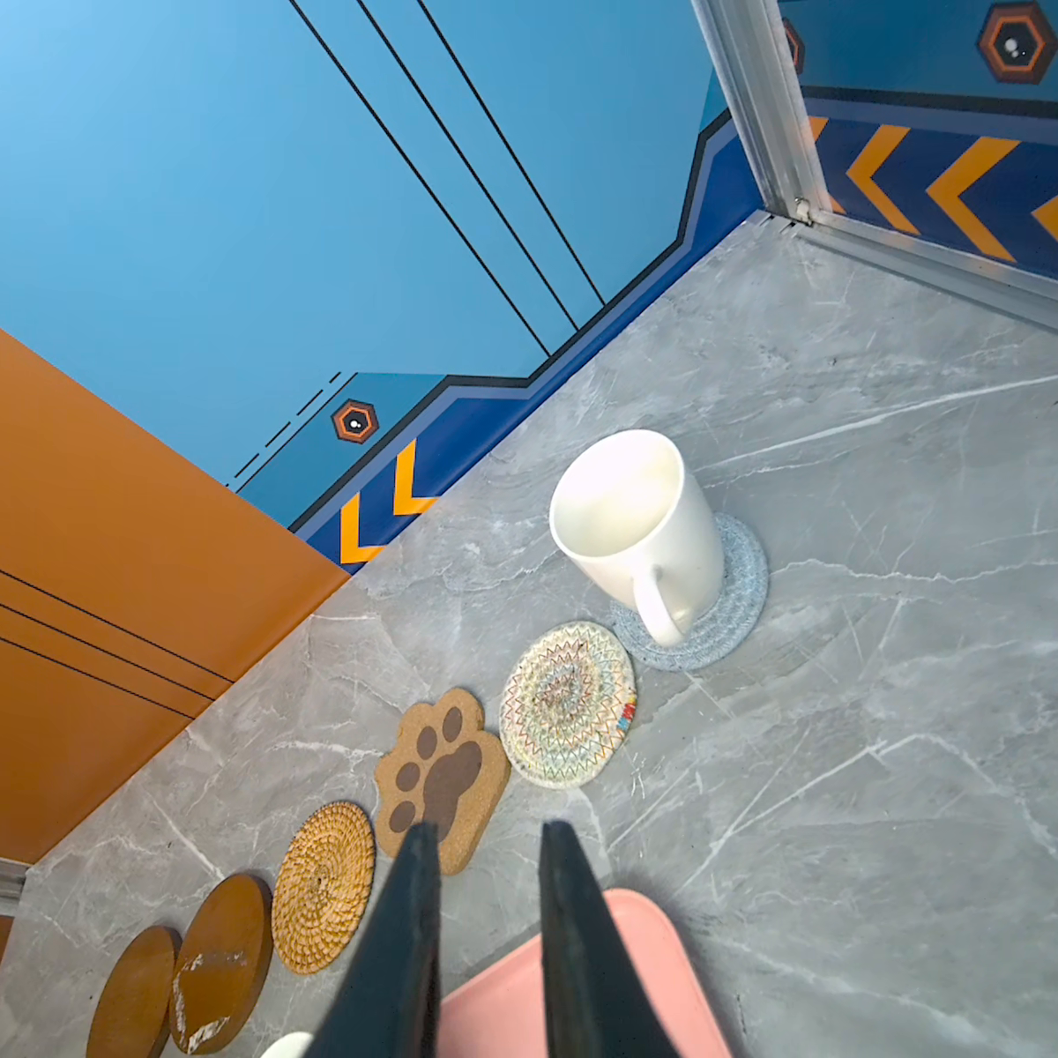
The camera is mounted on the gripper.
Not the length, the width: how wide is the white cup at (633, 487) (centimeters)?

About 7.2 centimeters.

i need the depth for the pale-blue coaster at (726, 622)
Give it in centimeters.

About 36.0 centimeters.

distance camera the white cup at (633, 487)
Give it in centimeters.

About 36.8 centimeters.

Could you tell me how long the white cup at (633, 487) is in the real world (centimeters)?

About 11.2 centimeters.

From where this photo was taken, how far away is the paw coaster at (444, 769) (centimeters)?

About 43.3 centimeters.

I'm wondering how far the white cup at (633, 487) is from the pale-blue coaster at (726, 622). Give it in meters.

About 0.095 meters.

